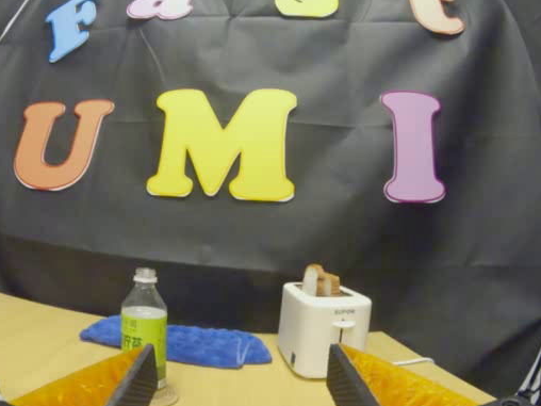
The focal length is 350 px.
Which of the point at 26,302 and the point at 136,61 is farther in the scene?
the point at 136,61

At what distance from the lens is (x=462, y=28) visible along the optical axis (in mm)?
820

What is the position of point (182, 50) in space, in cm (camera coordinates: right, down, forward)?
(-24.1, -48.7, 84.9)

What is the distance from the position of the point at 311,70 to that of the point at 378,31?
0.910 feet

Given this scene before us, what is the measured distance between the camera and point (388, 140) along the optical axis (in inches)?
28.96

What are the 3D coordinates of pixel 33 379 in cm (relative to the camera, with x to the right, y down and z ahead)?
(-33.8, 29.6, 34.2)

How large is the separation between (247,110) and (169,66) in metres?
0.28

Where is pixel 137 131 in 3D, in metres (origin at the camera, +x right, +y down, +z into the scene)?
(-0.331, -0.204, 0.793)

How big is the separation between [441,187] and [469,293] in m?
0.29

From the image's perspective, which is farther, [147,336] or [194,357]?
[194,357]

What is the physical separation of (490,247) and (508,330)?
0.812 feet

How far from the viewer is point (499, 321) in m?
0.64

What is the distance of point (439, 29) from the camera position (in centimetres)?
83.0

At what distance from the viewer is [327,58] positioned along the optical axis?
0.83 m

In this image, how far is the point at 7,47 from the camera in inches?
35.30

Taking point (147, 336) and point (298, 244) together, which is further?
point (298, 244)

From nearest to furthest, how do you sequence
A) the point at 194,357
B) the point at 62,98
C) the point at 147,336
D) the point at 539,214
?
the point at 147,336 → the point at 194,357 → the point at 539,214 → the point at 62,98

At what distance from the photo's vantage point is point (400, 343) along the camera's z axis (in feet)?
2.30

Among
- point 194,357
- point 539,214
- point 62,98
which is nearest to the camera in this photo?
point 194,357

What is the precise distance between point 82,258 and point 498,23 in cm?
145.3

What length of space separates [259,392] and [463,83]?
92.5 cm

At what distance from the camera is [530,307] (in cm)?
62.7

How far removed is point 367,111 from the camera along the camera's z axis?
766 mm
